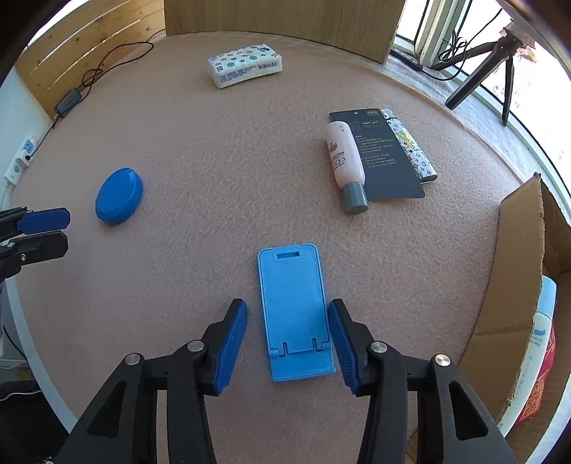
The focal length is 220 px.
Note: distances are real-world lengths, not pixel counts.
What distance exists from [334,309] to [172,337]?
101 mm

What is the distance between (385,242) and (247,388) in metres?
0.13

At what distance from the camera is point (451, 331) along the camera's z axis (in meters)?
0.12

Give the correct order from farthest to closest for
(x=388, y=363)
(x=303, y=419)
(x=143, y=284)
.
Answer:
1. (x=143, y=284)
2. (x=303, y=419)
3. (x=388, y=363)

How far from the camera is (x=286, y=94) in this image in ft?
0.59

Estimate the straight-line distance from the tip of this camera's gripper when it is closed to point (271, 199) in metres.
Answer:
0.07

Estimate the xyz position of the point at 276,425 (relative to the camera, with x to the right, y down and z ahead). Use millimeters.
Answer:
(-6, 108, 103)

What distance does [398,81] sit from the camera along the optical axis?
0.631 ft

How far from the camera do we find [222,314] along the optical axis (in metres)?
0.12

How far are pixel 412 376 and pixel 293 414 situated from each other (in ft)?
0.26

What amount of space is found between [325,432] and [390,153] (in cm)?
20.4

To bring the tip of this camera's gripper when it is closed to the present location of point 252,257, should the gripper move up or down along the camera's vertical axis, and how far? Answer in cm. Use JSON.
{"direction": "up", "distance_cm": 3.1}

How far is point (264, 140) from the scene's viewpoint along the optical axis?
0.16 meters

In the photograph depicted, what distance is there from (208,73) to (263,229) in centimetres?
23.4

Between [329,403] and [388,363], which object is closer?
[388,363]

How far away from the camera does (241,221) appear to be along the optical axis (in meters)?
0.14

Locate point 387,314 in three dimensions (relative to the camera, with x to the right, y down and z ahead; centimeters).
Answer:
(6.3, 4.1, 12.2)

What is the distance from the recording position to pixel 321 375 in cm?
11.2

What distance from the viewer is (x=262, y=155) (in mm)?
156

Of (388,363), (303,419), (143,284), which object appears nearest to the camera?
(388,363)

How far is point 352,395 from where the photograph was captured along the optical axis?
0.355 feet

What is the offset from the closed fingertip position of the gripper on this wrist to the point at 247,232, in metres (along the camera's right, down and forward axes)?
(-0.026, -0.046, 0.009)

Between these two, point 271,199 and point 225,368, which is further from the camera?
point 271,199

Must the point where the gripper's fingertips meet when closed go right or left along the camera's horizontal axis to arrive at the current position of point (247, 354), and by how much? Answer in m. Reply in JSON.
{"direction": "left", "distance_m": 0.024}

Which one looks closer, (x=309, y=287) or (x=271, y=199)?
(x=309, y=287)

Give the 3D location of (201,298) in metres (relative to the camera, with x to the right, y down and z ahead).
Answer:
(-0.052, 0.031, 0.126)

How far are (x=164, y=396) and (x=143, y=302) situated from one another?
6.7 centimetres
